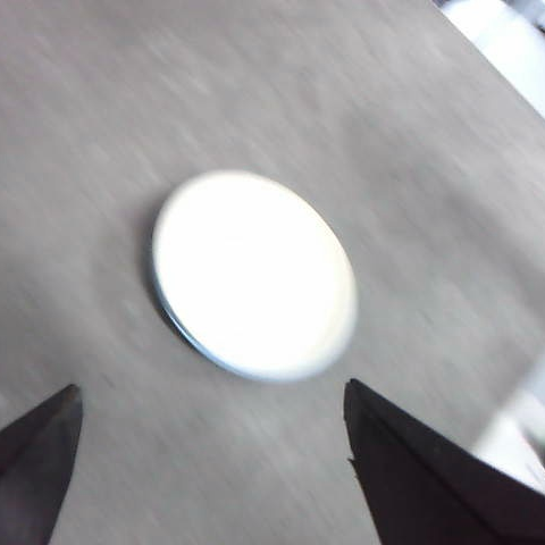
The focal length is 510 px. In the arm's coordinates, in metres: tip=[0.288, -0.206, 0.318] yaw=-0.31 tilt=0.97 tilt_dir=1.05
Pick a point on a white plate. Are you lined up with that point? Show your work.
White plate: pixel (252, 274)
Going straight down, the gripper lands at: (97, 542)
Offset right in the image ≈ 0.121 m
Offset up in the image ≈ 0.233 m
Image right, in the arm's axes = (cos(yaw), sin(yaw)) = (cos(-0.31), sin(-0.31)) = (0.952, -0.305)
Image up, in the arm's axes = (-sin(yaw), cos(yaw)) = (0.305, 0.952)
Move = offset right × image right + offset up × image up = 0.121 × (0.952, -0.305) + 0.233 × (0.305, 0.952) = (0.186, 0.185) m
Goal = tip + move = (0.288, -0.206) + (0.186, 0.185) = (0.474, -0.021) m
Length of the move = √(0.186² + 0.185²) = 0.262 m
Lined up (within 0.02 m)? 0.262 ≥ 0.02, so no
